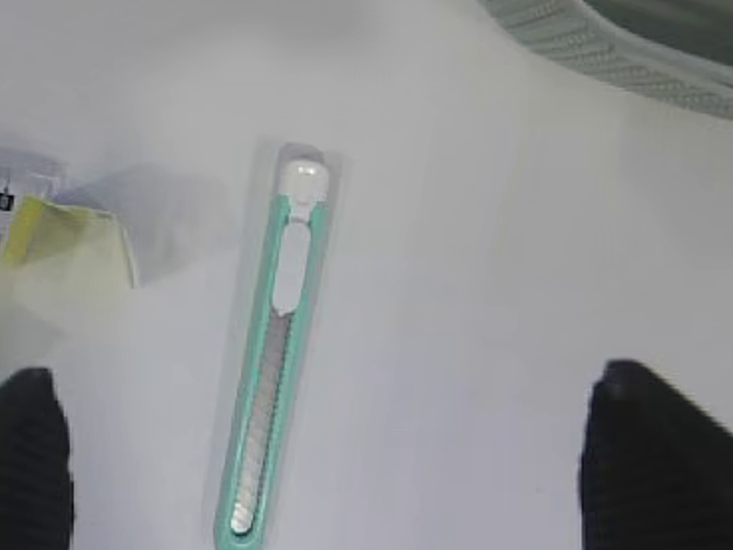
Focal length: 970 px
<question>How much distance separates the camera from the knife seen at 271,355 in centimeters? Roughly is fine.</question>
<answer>31cm</answer>
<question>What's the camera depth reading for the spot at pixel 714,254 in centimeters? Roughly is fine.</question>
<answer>34cm</answer>
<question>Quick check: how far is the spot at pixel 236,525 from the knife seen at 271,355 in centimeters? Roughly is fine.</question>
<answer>5cm</answer>
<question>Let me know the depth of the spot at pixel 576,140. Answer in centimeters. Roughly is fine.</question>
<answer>33cm</answer>
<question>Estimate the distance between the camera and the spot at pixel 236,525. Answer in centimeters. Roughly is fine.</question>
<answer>31cm</answer>
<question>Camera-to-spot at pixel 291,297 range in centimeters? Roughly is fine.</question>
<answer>30cm</answer>
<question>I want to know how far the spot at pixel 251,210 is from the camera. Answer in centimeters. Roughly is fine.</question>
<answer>31cm</answer>
